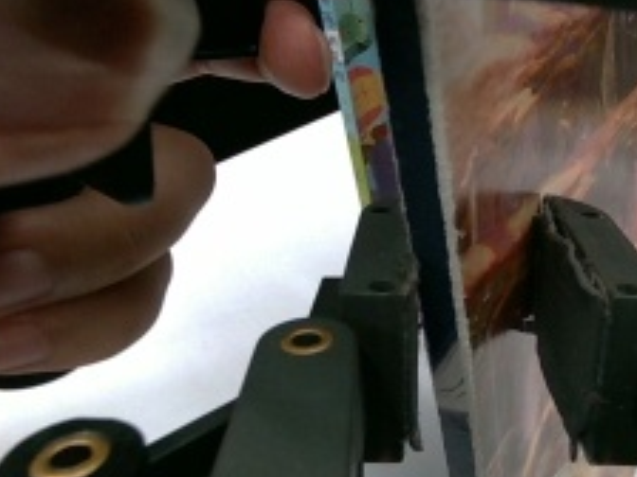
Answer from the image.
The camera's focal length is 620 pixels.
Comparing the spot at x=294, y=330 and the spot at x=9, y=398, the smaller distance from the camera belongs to the spot at x=294, y=330.
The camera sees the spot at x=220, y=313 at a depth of 31.2cm.
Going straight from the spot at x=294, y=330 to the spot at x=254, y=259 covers 25.6cm.
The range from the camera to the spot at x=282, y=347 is 8.8cm.
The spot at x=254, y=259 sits 34.5cm from the camera.
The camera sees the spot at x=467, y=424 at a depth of 9.8cm.
